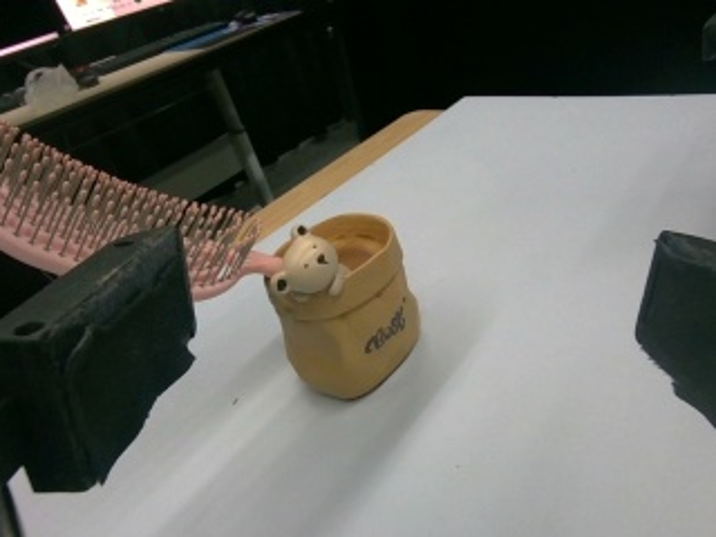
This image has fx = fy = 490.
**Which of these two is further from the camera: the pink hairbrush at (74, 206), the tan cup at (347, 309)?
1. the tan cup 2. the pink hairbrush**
1. the tan cup

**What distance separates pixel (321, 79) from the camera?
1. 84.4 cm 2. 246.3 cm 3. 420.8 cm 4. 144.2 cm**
2. 246.3 cm

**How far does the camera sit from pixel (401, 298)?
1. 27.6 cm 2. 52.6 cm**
1. 27.6 cm

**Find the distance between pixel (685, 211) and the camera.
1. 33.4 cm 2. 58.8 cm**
1. 33.4 cm

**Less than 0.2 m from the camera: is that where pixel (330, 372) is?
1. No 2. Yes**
1. No

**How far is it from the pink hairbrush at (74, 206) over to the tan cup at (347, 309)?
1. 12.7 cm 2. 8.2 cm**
1. 12.7 cm

